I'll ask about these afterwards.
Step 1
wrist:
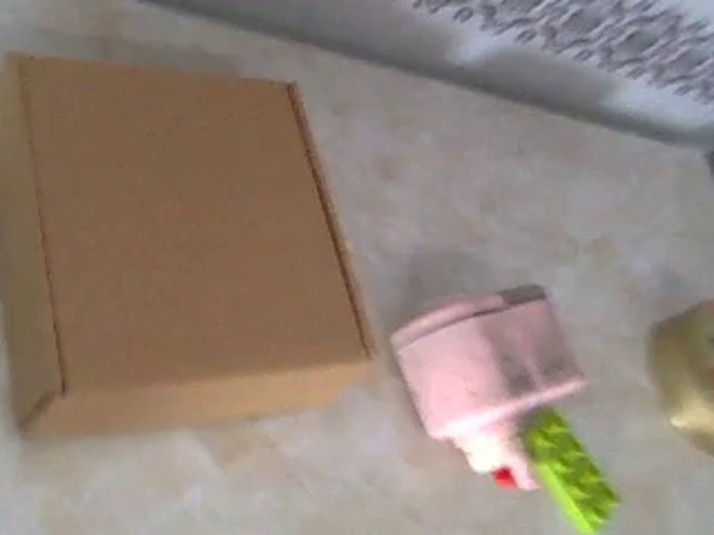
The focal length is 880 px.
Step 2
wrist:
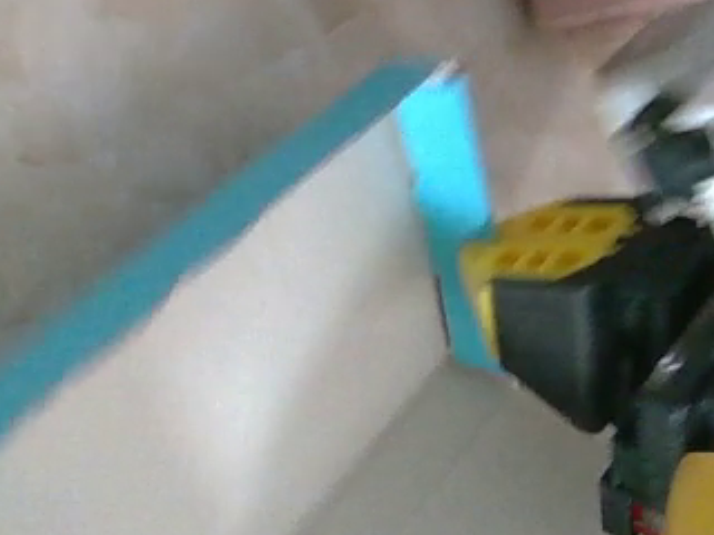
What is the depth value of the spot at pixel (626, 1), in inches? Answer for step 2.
roughly 14.0 inches

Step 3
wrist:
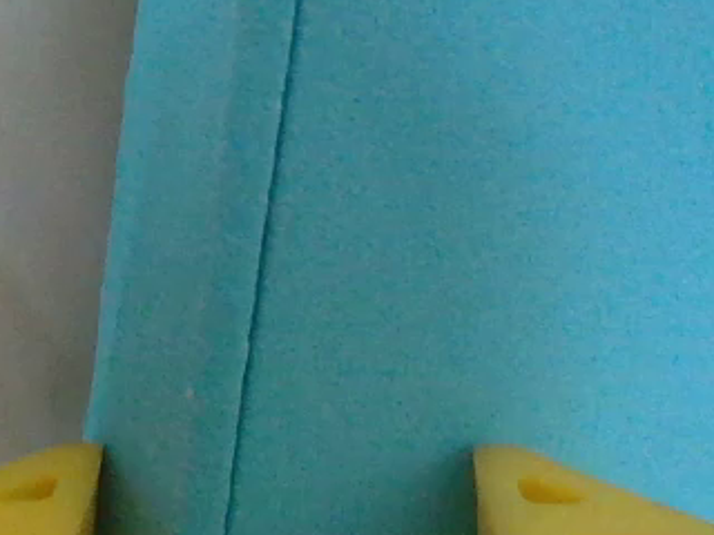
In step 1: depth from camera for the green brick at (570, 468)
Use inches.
roughly 20.0 inches

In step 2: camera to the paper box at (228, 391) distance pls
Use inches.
roughly 10.3 inches

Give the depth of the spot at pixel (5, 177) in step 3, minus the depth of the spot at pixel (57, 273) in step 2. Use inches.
-5.5 inches

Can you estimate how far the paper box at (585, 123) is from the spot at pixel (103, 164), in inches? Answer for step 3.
roughly 2.3 inches

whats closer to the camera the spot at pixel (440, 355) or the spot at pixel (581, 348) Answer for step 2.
the spot at pixel (581, 348)

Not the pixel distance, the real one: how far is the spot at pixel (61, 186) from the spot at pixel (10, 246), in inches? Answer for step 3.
roughly 0.4 inches

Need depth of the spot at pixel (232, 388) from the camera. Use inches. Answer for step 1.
roughly 14.7 inches

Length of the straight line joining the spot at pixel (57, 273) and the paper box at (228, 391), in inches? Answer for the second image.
roughly 2.4 inches

